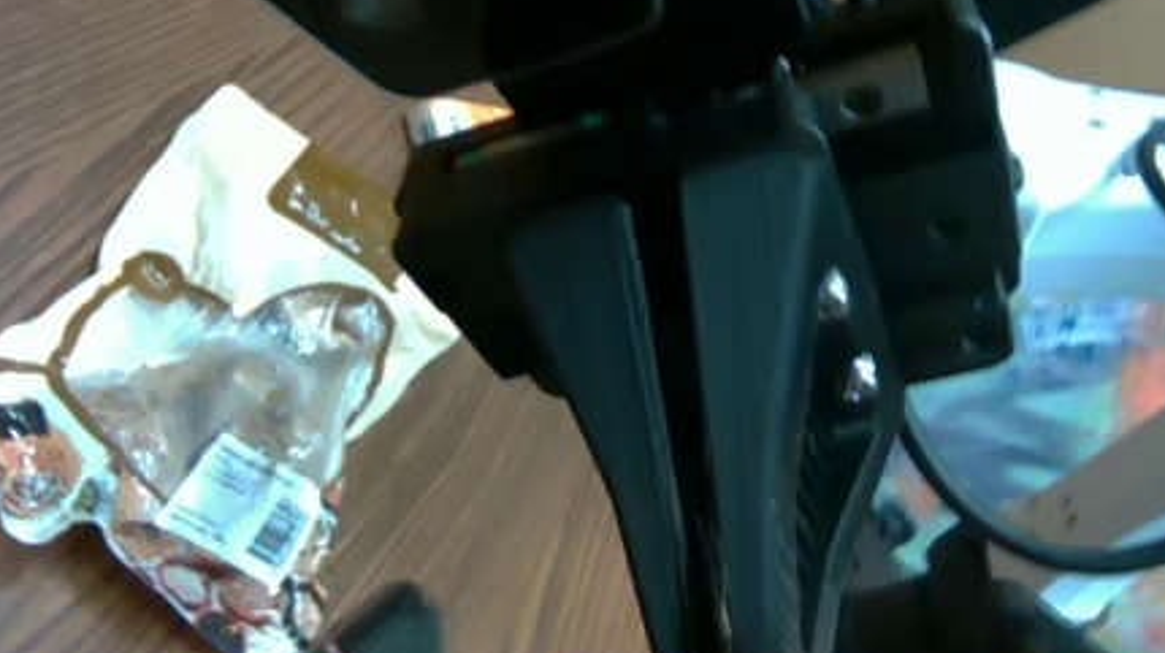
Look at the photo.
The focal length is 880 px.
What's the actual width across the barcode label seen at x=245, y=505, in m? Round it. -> Something like 0.05 m.
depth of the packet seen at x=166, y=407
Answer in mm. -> I'd say 319 mm.
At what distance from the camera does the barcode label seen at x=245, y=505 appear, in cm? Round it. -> Approximately 32 cm.
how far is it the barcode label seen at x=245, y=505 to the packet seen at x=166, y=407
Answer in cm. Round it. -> Roughly 5 cm.
